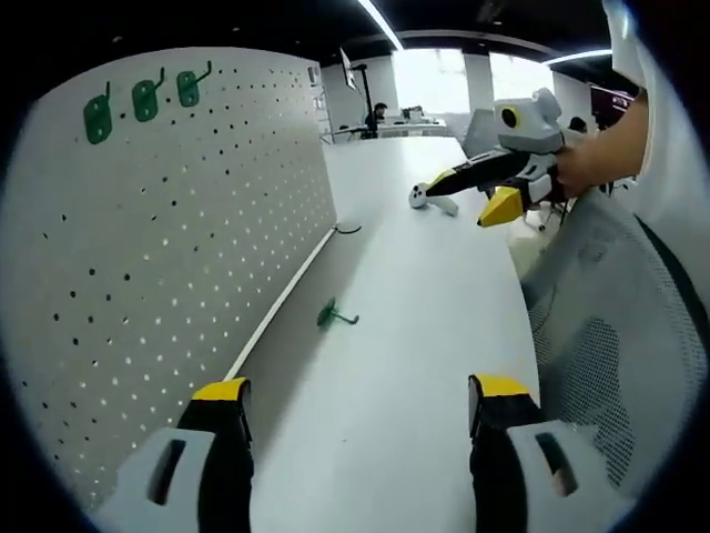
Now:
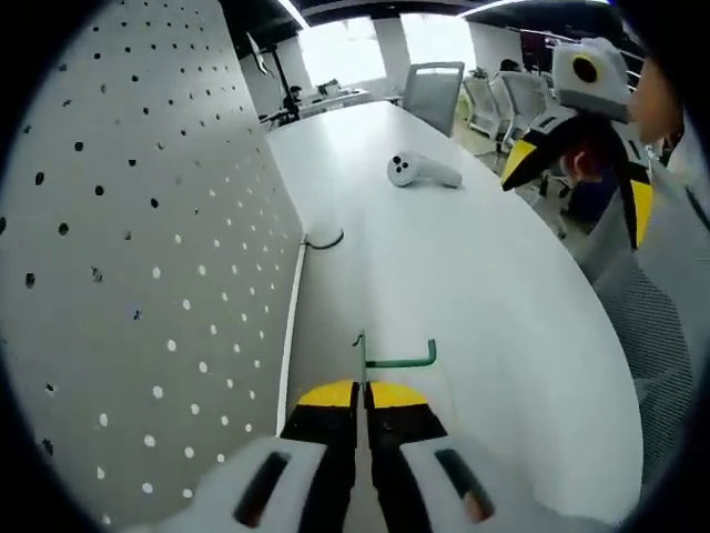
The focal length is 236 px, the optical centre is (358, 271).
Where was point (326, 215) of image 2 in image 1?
[356, 213]
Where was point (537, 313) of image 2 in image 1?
[459, 299]
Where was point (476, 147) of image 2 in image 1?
hidden
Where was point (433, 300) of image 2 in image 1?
[391, 273]
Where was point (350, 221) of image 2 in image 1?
[369, 221]
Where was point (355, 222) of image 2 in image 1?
[373, 223]
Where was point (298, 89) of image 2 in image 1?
[385, 107]
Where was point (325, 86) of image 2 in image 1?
[410, 110]
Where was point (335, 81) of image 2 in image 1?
[420, 108]
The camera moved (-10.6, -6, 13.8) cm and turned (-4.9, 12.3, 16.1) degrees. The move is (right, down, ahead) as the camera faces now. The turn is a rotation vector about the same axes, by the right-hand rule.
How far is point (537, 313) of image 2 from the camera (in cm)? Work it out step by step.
In image 1: (459, 299)
Lens distortion: too large to triangulate
Depth by eye ≈ 18.2 cm
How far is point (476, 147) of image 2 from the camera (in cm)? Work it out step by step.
In image 1: hidden, so can't triangulate
Depth by eye ≈ 222.0 cm
